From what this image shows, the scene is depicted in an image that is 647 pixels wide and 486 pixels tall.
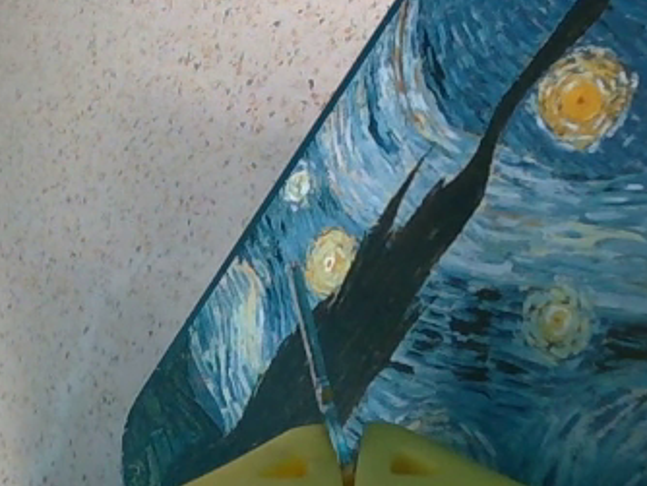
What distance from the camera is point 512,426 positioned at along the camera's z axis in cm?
10.1

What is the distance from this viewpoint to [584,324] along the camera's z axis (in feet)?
0.31

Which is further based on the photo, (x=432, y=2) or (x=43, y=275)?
(x=43, y=275)

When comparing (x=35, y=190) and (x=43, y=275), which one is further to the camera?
(x=35, y=190)

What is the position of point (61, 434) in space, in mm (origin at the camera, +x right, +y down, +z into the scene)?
(-114, 83, 337)

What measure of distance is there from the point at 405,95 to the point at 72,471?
264mm

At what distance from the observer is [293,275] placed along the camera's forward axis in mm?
134

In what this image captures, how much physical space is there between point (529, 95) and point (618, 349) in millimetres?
35

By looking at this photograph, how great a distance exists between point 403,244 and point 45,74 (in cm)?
37.2

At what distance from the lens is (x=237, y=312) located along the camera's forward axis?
0.14 metres

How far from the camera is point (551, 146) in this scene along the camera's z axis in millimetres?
99

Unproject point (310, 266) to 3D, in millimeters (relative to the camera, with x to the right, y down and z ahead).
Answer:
(-2, 4, 131)

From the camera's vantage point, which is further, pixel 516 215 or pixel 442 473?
pixel 516 215

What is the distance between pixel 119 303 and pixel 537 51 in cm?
25.4

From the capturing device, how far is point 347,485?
7.9 cm

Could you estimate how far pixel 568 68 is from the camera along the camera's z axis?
0.10 meters

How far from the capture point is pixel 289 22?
0.27 metres

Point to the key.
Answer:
(318, 366)
